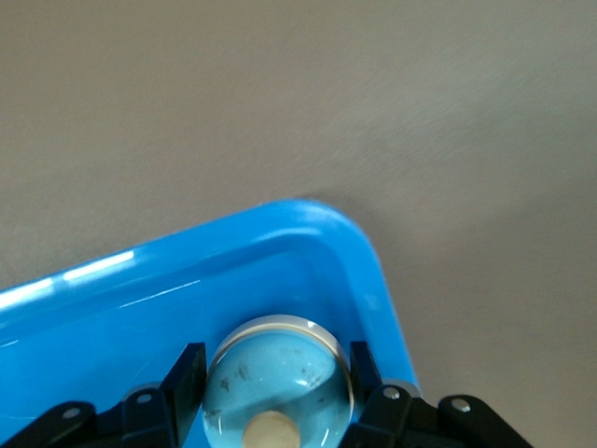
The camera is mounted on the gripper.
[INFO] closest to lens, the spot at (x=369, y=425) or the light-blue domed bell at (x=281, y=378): spot at (x=369, y=425)
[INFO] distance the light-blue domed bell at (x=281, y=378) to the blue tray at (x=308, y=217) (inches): 2.4
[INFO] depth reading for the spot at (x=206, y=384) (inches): 5.7
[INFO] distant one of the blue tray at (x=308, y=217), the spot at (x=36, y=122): spot at (x=36, y=122)
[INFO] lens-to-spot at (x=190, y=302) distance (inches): 6.9
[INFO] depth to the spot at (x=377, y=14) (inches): 6.9
